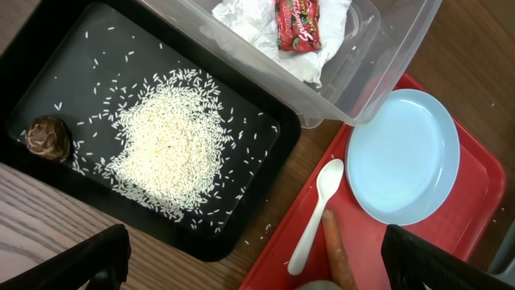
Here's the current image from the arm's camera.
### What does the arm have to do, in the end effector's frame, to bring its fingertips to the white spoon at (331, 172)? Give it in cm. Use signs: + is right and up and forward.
[+9.5, -10.6, +21.5]

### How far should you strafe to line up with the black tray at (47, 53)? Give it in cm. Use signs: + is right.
-20.8

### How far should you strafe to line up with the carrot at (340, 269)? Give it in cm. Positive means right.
+10.6

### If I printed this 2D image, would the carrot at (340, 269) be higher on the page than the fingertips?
no

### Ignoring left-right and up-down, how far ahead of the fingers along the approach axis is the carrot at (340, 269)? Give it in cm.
15.7

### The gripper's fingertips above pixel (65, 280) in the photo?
yes

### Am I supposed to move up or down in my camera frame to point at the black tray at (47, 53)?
up

